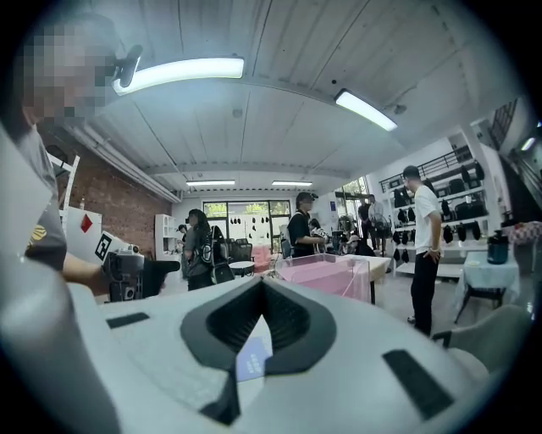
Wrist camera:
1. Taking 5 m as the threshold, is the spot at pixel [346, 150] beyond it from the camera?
no
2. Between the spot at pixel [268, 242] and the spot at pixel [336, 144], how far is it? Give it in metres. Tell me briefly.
Looks like 3.69 m.
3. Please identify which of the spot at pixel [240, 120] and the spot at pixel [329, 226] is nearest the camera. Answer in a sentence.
It looks like the spot at pixel [240, 120] is nearer.
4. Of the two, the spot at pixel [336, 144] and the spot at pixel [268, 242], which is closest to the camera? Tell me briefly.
Going with the spot at pixel [336, 144].
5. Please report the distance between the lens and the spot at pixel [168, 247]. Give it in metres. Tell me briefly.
3.45 m from the camera.
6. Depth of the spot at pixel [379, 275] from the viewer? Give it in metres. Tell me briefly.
Depth: 1.06 m.
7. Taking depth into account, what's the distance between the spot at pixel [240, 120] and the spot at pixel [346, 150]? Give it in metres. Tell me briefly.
Around 2.35 m, point to point.
